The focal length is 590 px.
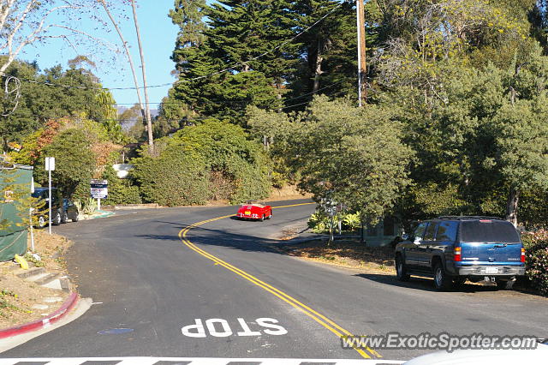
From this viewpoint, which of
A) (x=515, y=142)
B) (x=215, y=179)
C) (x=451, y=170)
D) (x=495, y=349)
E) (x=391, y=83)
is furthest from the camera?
(x=215, y=179)

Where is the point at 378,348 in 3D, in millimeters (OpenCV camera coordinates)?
(1539, 2451, 8727)

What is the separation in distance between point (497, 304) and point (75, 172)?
36608 mm

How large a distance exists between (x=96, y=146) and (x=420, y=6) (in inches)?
1213

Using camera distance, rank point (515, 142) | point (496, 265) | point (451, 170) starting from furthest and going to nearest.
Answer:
point (451, 170) → point (515, 142) → point (496, 265)

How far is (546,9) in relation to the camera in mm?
44594

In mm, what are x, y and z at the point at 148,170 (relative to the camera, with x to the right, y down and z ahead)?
(-11432, -1053, 53750)

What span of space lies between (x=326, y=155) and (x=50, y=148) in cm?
2673

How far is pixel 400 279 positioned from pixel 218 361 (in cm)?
1181

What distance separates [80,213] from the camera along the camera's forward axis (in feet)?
147

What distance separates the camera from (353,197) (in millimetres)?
24438

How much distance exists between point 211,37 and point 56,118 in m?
20.6

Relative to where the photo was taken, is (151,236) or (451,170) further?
(151,236)

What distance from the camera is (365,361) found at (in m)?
7.96

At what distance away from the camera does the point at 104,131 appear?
62.1 meters

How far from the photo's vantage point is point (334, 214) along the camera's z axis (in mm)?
29250

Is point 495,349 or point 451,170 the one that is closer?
point 495,349

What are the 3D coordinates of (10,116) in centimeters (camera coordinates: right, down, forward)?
(-2980, -751, 6675)

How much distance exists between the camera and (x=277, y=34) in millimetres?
62594

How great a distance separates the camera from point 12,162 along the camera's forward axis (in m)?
16.4

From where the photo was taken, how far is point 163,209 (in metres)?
52.1

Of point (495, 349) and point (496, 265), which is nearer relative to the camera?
point (495, 349)

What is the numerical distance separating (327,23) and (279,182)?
1752 centimetres
